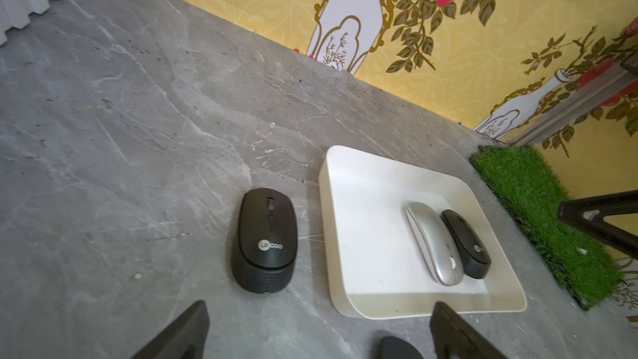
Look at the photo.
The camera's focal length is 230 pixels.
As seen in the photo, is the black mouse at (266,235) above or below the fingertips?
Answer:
above
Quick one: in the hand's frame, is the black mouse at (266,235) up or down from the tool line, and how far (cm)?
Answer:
down: 4.5 centimetres
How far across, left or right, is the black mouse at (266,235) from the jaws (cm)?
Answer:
left: 4.3 centimetres
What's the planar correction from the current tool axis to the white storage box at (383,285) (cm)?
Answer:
right: 7.7 centimetres, down: 13.2 centimetres
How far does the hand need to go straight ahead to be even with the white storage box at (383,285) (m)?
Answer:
0.128 metres
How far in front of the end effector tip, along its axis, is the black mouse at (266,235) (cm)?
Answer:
10.3 centimetres
